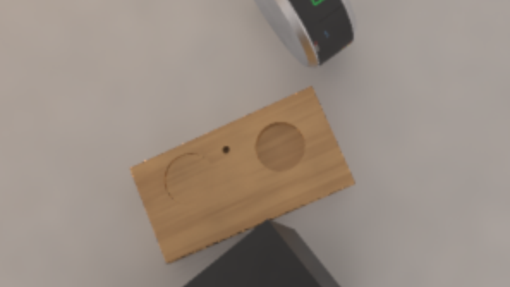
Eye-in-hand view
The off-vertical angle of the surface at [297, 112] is 90 degrees.
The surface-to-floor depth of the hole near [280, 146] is 1 cm.
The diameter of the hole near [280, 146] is 3 cm.
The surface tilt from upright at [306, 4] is 58 degrees.
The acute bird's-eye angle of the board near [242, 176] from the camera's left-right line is 23 degrees.
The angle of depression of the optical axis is 76 degrees.
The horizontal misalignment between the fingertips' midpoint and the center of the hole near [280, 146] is 10 cm.
